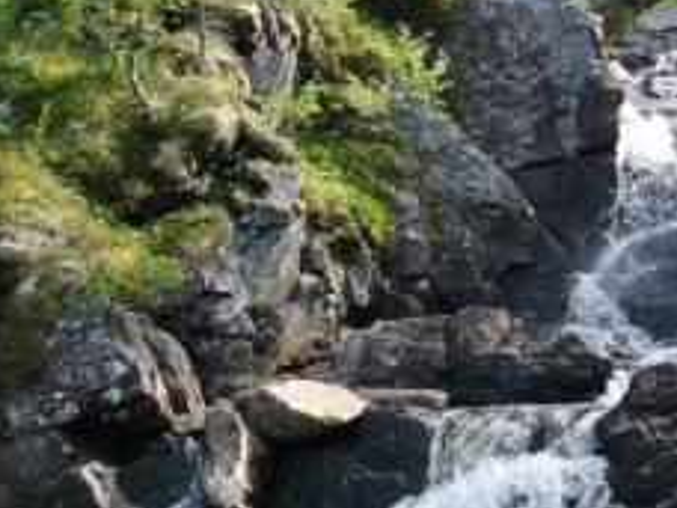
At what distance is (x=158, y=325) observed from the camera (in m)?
21.9

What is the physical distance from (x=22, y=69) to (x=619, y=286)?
13409 mm

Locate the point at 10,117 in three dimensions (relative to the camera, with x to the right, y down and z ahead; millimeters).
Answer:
(-6068, -2535, 25058)

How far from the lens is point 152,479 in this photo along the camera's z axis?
1954 centimetres

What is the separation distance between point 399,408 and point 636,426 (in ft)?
14.4

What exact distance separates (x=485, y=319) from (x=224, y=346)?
5148 millimetres

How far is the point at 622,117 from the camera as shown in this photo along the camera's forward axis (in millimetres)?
32795

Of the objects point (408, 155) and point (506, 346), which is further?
point (408, 155)

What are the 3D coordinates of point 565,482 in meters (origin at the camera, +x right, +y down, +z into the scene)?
(3.27, 3.29, 18.38)

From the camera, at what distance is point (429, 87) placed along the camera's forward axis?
3270 cm

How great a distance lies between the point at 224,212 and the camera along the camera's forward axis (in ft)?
78.3

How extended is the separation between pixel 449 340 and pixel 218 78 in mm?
7321

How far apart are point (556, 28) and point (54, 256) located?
1741 centimetres

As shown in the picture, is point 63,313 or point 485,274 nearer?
point 63,313

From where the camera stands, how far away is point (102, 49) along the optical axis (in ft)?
88.9

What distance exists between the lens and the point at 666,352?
2518 centimetres

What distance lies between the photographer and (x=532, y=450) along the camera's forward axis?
773 inches

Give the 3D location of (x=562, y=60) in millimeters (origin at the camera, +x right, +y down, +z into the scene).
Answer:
(5804, -4983, 33328)

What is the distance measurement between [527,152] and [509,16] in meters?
4.71

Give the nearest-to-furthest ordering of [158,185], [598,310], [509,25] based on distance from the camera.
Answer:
[158,185] < [598,310] < [509,25]

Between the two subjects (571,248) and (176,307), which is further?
(571,248)

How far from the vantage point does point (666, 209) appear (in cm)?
3050

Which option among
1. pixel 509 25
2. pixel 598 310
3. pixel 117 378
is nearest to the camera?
pixel 117 378
